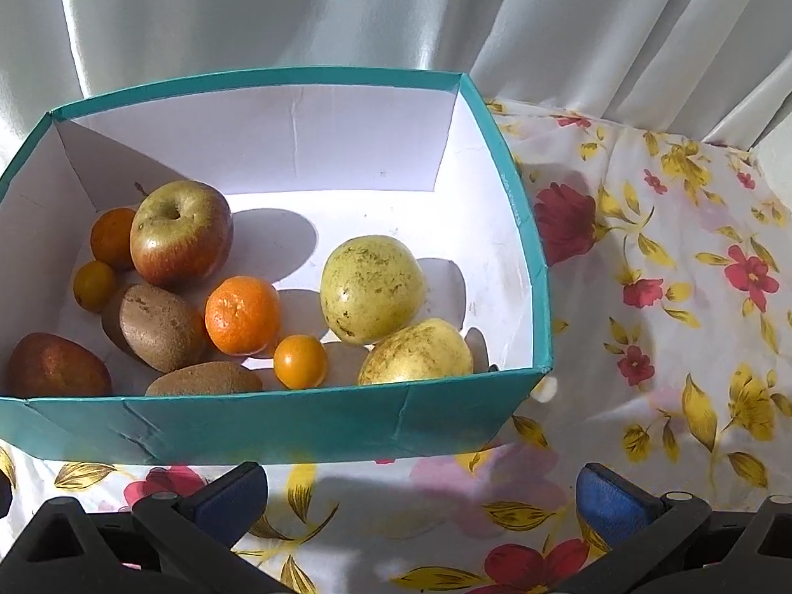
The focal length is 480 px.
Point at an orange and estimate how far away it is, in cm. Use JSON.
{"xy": [242, 307], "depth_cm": 24.2}
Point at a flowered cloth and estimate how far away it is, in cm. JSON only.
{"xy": [712, 367], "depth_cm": 30.9}
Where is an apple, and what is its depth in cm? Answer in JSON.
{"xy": [182, 229], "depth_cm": 23.7}
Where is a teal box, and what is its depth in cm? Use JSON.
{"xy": [316, 158], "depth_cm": 30.2}
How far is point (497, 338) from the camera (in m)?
0.23
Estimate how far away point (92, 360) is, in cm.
20.9
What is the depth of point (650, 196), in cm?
38.0
